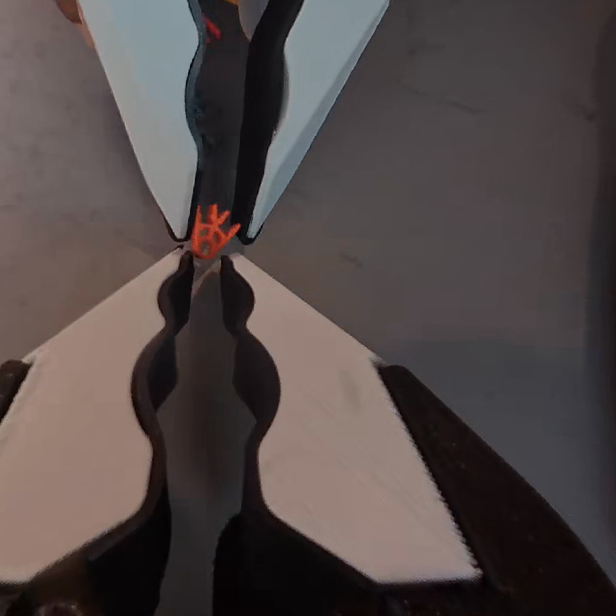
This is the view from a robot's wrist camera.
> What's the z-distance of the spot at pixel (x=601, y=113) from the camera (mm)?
217 millimeters
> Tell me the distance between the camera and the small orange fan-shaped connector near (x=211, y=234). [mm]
146 millimeters
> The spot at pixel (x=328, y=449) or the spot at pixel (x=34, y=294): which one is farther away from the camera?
the spot at pixel (x=34, y=294)
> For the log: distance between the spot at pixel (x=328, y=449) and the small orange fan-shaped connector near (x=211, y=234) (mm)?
81 millimeters
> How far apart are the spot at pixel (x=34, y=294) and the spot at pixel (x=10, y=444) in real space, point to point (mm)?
78 millimeters
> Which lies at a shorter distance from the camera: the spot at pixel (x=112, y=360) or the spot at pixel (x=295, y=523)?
the spot at pixel (x=295, y=523)
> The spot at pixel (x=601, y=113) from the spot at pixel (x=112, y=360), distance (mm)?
197 millimeters
